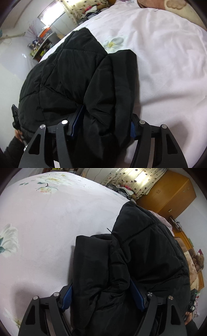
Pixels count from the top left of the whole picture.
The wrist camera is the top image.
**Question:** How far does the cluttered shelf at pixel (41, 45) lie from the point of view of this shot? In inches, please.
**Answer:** roughly 44.3 inches

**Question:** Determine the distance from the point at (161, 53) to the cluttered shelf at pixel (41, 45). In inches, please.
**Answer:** roughly 75.2 inches

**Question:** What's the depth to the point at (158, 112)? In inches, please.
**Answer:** roughly 3.4 inches

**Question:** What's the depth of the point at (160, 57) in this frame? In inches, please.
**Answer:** roughly 4.4 inches

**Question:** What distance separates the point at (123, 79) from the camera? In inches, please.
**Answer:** roughly 4.0 inches

